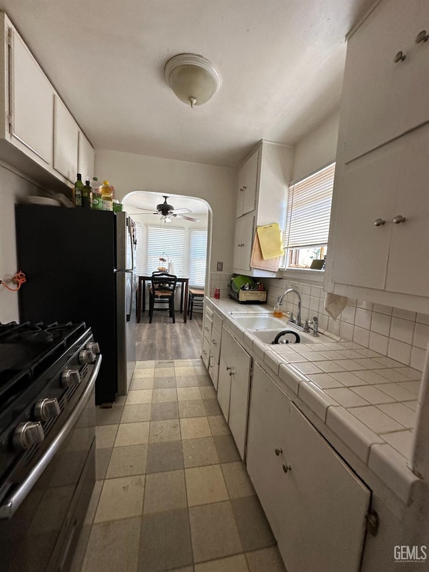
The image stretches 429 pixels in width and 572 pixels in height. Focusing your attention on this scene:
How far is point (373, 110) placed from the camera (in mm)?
923

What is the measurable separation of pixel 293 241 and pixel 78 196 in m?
1.82

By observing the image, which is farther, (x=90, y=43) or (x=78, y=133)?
(x=78, y=133)

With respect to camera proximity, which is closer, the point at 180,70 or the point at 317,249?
the point at 180,70

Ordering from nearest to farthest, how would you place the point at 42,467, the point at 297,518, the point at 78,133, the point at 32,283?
the point at 42,467, the point at 297,518, the point at 32,283, the point at 78,133

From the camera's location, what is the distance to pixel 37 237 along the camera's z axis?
157 centimetres

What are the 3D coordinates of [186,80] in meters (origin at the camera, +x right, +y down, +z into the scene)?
(-0.16, -1.21, 1.32)

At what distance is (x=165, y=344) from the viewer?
10.9 ft

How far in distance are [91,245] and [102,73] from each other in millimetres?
1068

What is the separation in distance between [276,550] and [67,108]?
2946 mm

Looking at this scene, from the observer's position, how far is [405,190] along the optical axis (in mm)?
791

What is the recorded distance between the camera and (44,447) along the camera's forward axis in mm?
615

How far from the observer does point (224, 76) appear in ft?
4.40

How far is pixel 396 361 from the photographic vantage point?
1.06 metres

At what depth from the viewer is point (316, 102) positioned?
59.5 inches

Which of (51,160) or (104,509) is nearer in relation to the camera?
(104,509)

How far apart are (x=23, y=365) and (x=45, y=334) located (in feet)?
1.01

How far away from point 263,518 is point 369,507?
865mm

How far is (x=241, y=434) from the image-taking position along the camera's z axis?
54.6 inches

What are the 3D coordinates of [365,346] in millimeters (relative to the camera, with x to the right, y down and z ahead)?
(823, 329, 1224)

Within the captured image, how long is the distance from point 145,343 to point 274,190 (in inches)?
103

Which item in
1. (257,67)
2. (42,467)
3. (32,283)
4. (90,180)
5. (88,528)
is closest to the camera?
(42,467)

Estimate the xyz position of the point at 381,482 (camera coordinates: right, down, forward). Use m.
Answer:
(0.39, 0.46, 0.53)
